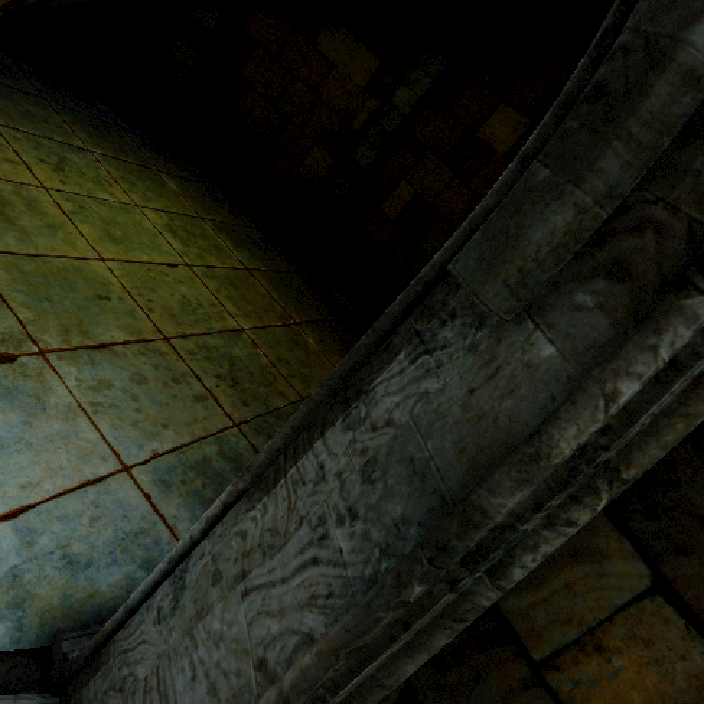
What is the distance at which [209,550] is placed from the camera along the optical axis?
5.27 feet

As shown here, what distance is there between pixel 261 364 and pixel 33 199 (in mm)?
2784

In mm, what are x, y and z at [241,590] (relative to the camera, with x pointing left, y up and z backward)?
(319, -700, -1421)

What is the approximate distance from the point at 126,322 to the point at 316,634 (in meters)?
3.97

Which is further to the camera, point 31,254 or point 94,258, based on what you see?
point 94,258

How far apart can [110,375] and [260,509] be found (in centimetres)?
295

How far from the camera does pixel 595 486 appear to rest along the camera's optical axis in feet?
3.01

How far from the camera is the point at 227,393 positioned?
4632 mm

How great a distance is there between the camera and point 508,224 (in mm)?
905

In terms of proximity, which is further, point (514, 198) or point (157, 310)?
point (157, 310)

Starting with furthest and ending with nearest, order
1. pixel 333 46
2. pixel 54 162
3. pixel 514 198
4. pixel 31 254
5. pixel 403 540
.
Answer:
pixel 333 46, pixel 54 162, pixel 31 254, pixel 403 540, pixel 514 198

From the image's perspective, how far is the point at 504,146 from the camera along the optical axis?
6.76m

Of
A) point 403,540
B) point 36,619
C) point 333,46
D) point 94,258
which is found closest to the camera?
point 403,540

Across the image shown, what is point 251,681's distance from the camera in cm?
128

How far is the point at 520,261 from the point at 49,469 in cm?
323

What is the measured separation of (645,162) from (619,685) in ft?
5.15

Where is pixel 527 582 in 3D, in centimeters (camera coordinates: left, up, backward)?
(-64, -84, -166)

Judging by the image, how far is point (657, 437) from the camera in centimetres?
85

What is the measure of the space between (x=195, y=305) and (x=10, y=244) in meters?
1.68

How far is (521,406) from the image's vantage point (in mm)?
916

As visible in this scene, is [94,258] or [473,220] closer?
[473,220]

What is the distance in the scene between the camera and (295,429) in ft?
4.63

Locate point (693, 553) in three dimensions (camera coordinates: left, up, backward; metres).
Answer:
(-1.04, -0.61, -1.35)
